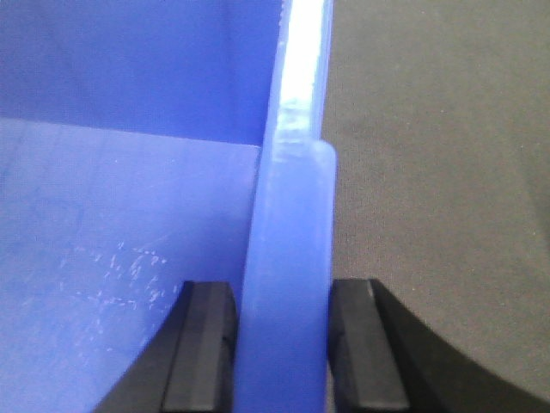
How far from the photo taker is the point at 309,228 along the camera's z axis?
4.41 inches

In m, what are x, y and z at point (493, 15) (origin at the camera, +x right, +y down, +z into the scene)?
(0.342, -0.275, 0.663)

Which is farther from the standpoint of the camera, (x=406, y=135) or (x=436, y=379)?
(x=406, y=135)

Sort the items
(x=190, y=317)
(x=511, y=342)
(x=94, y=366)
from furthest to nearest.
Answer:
(x=511, y=342), (x=94, y=366), (x=190, y=317)

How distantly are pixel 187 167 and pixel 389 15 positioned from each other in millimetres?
488

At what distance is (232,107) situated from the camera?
27.0 centimetres

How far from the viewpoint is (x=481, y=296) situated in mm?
409

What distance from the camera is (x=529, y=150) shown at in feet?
1.702

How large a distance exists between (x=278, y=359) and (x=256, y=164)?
23.4 centimetres

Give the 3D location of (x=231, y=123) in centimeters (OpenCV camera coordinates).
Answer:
(-2.8, -4.7, 28.6)

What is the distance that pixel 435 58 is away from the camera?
0.606m

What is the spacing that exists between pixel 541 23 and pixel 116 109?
627 mm

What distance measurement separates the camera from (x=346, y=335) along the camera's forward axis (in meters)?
0.091

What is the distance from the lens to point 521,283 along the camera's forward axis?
417mm

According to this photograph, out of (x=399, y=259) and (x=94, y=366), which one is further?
(x=399, y=259)

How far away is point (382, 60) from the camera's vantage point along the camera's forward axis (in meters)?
0.601

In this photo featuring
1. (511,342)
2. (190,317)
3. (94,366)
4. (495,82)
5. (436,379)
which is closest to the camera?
(436,379)

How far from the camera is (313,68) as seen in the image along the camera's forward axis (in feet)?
0.440

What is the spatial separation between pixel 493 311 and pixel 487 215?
109 millimetres

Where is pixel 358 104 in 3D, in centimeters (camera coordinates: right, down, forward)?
(11.2, -11.6, 55.3)

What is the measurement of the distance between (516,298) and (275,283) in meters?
0.387

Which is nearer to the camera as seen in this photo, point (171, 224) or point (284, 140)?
point (284, 140)

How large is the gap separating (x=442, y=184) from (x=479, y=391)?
45.1 cm
